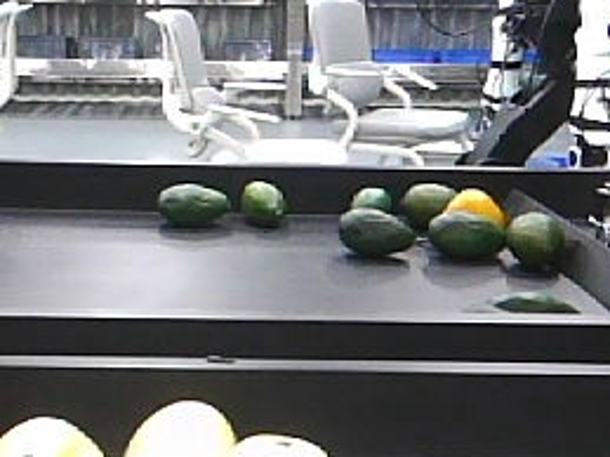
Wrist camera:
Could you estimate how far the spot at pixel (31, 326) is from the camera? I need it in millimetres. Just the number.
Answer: 930
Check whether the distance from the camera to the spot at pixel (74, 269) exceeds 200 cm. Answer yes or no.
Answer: No.
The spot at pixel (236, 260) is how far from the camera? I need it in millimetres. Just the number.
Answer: 1373
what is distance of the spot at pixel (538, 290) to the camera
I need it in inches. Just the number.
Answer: 51.5
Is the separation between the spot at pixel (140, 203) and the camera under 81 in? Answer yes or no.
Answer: Yes.
